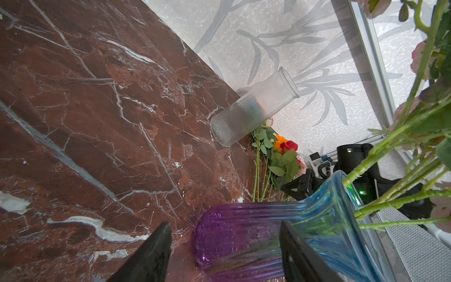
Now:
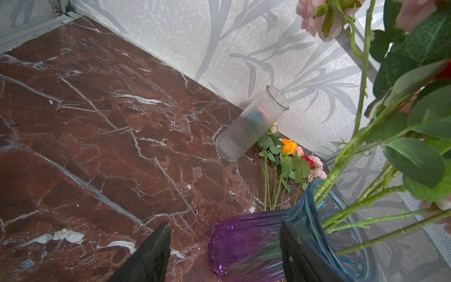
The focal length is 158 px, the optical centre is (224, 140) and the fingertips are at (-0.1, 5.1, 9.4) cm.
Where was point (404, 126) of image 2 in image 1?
out of view
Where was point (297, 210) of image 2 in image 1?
[315, 201]
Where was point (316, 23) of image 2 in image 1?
out of view
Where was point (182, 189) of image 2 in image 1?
[168, 166]
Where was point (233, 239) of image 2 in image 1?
[221, 229]
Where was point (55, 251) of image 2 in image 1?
out of view
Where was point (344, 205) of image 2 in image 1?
[358, 205]
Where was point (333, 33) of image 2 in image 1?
[378, 9]
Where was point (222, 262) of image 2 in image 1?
[207, 253]
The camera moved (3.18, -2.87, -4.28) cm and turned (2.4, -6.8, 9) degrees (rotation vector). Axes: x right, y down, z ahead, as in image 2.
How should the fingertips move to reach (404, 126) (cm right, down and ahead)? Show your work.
In image 1: out of view, so can't triangulate
Depth by eye ≈ 13.8 cm
Right of the camera = (x − centre x) × depth / focal length = (404 − 224) × 13.8 / 158 = 15.7 cm
Down from the camera = (y − centre y) × depth / focal length = (126 − 140) × 13.8 / 158 = -1.2 cm
From the fingertips = (right, down, depth) − fingertips = (15.7, -1.2, 13.8) − (-0.1, 5.1, 9.4) = (15.8, -6.3, 4.4) cm
Between the fingers? no
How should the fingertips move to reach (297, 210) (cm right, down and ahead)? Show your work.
In image 1: (315, 201)
Lens distortion: small
With the camera's turn undone = (315, 201) rotated by (-2.4, 6.8, -9) degrees = (354, 196)
Parallax in x = 354 − 297 = 57 px
Pixels from centre = 354 − 224 = 130 px
Depth = (focal length × move right − pixels from centre × move ahead) / parallax = (158 × 3.18 − 130 × (-4.28)) / 57 = (502.44 − (-556.4)) / 57 = 1058.84 / 57 = 18.6 cm
Right of the camera ≈ 8.5 cm
Down from the camera ≈ 7.6 cm
From the fingertips = (right, down, depth) − fingertips = (8.5, 7.6, 18.6) − (-0.1, 5.1, 9.4) = (8.6, 2.5, 9.2) cm
Between the fingers? no
